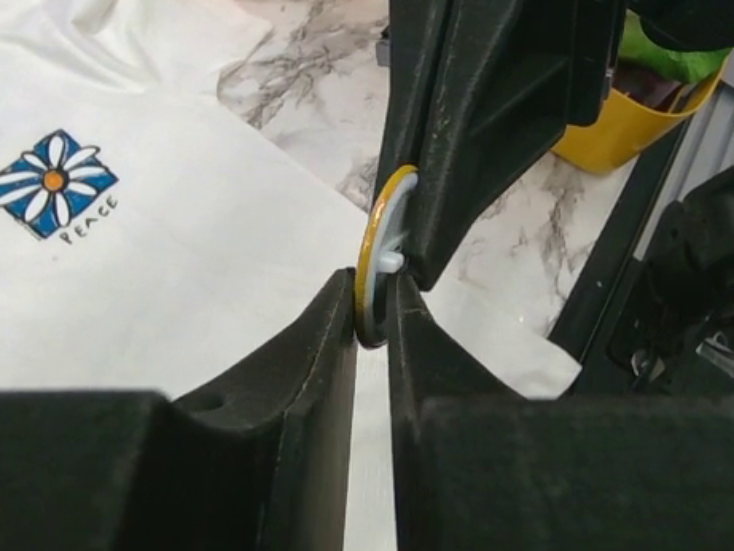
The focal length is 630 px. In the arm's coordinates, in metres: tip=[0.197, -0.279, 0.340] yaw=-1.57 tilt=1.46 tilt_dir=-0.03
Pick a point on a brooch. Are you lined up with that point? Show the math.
Brooch: at (382, 257)
Going straight down, the gripper lands at: (276, 497)
Gap right in the image: about 0.000 m
Gap up in the image: about 0.001 m
Image right, in the arm's axes = (cos(yaw), sin(yaw)) = (cos(-1.57), sin(-1.57)) = (0.001, -1.000)
Image up, in the arm's axes = (-sin(yaw), cos(yaw)) = (1.000, 0.001)
Move = gap right * image right + gap up * image up = 0.000 * (0.001, -1.000) + 0.001 * (1.000, 0.001) = (0.001, 0.000) m
Target = tip + move = (0.197, -0.279) + (0.001, 0.000) = (0.198, -0.279) m
Distance to move = sqrt(0.001^2 + 0.000^2) = 0.001 m
Lined up (within 0.02 m)? 0.001 < 0.02, so yes
